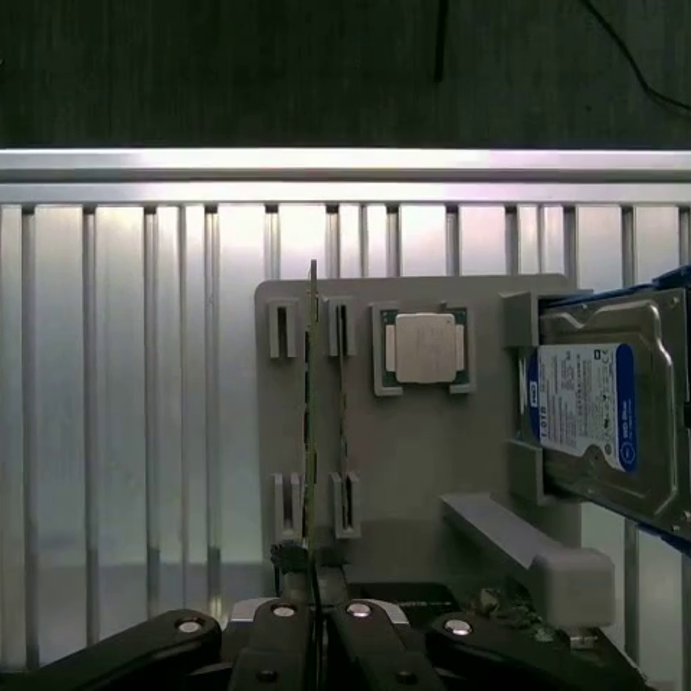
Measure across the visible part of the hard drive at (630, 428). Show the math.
Real span ≈ 10.2 cm
Edges: (627, 292), (632, 518)
Span in pixels = sqrt((632 - 627)^2 + (518 - 292)^2) = 226 px
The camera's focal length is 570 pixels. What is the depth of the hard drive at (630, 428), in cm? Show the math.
Distance from the camera = focal length * real span / span in pixels = 570 * 10.2 / 226 = 25.7 cm
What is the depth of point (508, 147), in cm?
124.2
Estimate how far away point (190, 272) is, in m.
0.37
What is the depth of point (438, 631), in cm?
9.9
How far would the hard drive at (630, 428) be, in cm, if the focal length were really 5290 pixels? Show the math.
Distance from the camera = focal length * real span / span in pixels = 5290 * 10.2 / 226 = 238.8 cm
